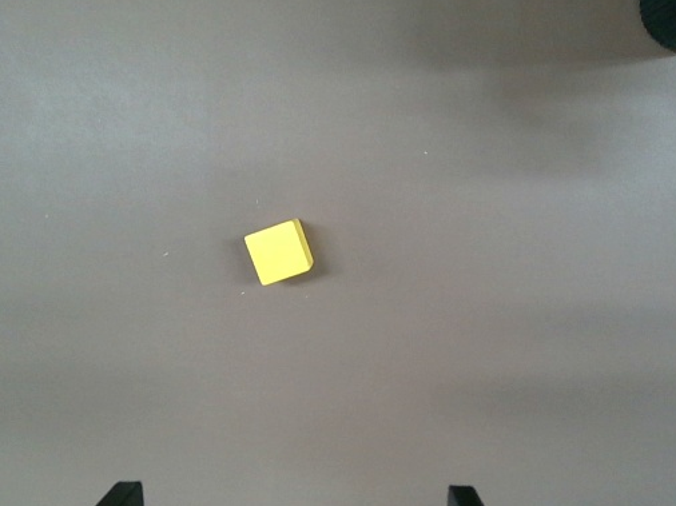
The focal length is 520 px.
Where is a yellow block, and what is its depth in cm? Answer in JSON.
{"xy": [279, 248], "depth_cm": 47.7}
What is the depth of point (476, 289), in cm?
52.3
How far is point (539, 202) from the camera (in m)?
0.500
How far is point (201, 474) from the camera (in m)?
0.591
